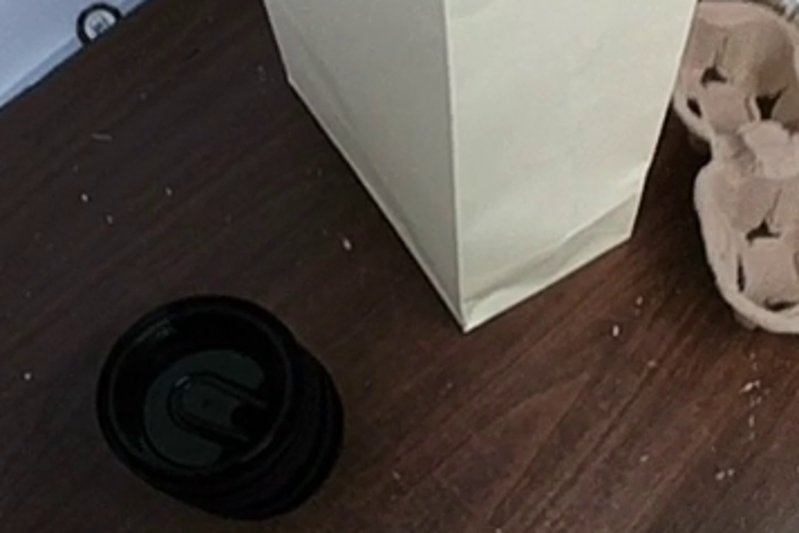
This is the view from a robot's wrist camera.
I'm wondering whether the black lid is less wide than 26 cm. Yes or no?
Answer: Yes.
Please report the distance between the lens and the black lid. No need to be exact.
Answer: 32 cm.
